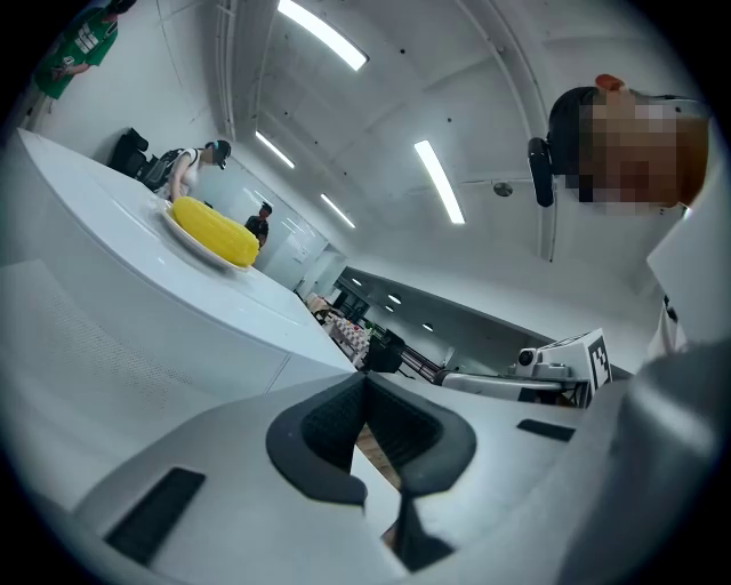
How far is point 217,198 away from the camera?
334.3cm

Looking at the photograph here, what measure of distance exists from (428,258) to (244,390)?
4.004 metres

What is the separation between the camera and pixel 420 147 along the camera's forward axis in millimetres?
1467

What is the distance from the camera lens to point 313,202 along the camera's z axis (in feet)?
15.560

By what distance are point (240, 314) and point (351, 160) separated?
4453 millimetres

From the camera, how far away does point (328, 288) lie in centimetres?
553.8

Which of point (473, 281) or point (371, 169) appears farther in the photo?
point (371, 169)

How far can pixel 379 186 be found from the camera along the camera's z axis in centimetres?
371.2

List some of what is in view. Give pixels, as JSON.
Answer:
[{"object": "microwave", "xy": [137, 298]}]

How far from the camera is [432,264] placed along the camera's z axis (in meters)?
3.609

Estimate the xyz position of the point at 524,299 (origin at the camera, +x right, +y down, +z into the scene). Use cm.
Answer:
(255.4, 14.9, 215.6)

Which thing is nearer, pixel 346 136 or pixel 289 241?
pixel 346 136

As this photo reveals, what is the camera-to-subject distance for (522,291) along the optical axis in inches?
87.56

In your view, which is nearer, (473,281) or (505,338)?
(473,281)

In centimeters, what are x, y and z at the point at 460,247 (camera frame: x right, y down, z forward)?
(202.6, -90.6, 328.1)

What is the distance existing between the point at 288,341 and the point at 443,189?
229.8 centimetres

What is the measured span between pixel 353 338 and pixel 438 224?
3.129 m

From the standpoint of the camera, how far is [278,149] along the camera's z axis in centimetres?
299.8
